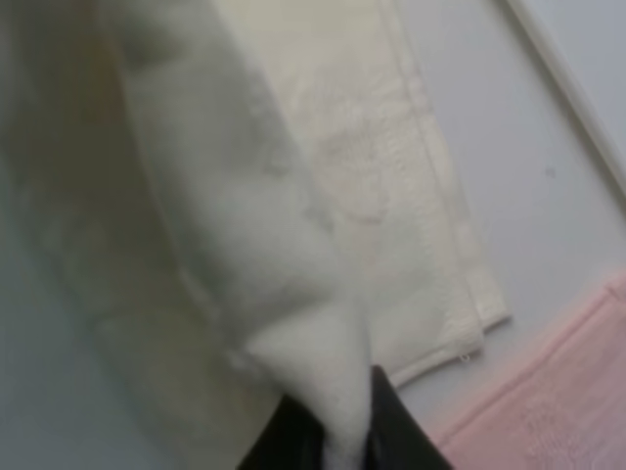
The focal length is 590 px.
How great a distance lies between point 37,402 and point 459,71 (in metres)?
0.177

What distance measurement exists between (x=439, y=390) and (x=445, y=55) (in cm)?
11.9

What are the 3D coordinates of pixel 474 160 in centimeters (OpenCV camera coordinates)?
(5.8, -2.8, 21.9)

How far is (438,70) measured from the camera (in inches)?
8.48

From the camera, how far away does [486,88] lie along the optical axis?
221 mm

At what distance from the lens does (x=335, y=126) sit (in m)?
0.203

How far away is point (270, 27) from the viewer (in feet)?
0.648

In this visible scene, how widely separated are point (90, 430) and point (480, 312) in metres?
0.135

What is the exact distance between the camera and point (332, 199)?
0.200 metres

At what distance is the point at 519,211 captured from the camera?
22.3 cm

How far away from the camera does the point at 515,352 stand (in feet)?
0.722

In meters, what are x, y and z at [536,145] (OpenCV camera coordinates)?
(0.084, -0.035, 0.227)

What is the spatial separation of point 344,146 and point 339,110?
0.041 feet

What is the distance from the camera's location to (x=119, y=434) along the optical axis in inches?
7.17

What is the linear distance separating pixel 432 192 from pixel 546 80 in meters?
0.065

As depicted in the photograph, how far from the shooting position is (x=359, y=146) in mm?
205

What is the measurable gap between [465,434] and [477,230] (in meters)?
0.072

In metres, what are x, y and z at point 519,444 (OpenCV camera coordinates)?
(0.074, 0.075, 0.219)
